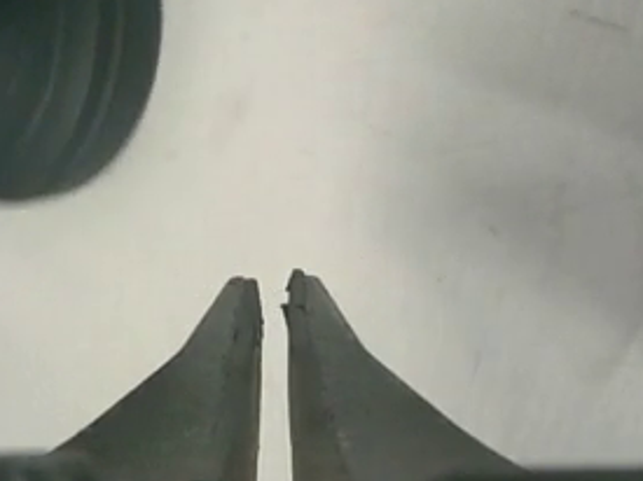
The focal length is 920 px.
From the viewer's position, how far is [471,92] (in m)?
0.17

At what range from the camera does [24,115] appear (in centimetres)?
23.8

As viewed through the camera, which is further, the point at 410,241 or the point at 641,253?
the point at 410,241

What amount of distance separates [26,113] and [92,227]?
36 mm

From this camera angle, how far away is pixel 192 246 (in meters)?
0.23

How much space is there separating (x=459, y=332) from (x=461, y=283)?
0.035ft

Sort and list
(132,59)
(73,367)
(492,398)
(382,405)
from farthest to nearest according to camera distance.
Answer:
(73,367)
(132,59)
(492,398)
(382,405)

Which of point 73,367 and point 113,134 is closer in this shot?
point 113,134

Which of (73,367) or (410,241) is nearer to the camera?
(410,241)

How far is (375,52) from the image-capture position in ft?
0.60

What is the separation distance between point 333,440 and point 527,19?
0.10 metres

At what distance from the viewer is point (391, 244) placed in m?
0.19

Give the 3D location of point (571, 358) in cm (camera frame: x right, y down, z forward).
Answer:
(4.6, 2.2, 17.3)

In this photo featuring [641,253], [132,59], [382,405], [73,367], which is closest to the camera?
[382,405]

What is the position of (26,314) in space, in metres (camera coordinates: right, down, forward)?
(-0.092, 0.023, 0.281)

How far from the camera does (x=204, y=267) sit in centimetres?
22.7

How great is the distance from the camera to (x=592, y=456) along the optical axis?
0.576 feet

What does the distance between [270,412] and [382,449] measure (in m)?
0.15

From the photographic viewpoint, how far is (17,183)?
250 millimetres

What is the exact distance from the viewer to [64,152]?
0.24 metres

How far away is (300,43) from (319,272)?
0.05 m

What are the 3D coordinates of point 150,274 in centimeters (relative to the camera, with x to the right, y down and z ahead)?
(-4.5, 0.9, 24.1)
